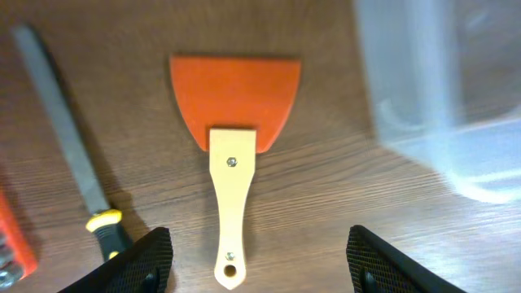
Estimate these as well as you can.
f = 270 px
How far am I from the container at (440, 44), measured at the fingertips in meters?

0.206 m.

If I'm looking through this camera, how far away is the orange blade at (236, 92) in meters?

0.199 m.

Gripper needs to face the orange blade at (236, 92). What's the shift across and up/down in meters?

Left: 0.018 m, up: 0.022 m.

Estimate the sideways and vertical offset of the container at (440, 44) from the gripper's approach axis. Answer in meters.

Right: 0.137 m, up: 0.055 m.

